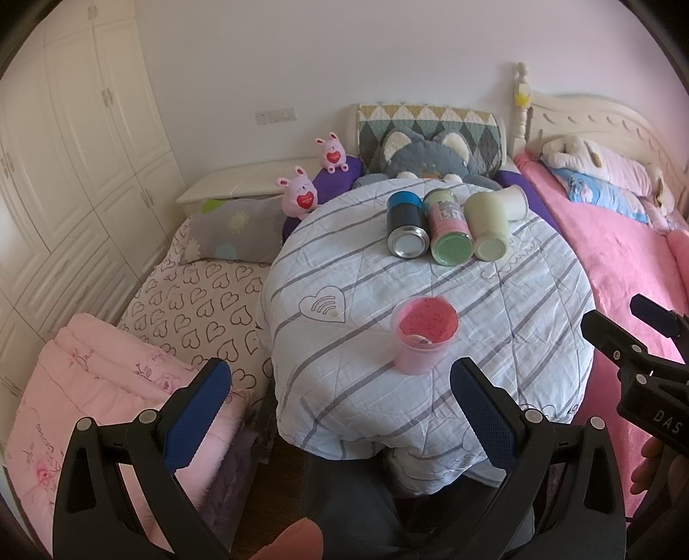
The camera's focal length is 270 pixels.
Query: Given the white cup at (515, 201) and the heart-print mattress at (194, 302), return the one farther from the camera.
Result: the heart-print mattress
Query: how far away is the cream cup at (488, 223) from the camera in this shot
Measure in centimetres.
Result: 35.0 centimetres
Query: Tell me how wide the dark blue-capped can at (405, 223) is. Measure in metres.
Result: 0.060 metres
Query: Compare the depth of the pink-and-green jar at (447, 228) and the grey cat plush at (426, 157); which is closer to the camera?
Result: the pink-and-green jar
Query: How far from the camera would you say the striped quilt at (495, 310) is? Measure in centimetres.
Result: 31.4 centimetres
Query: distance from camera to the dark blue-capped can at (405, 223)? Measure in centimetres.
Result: 37.1 centimetres
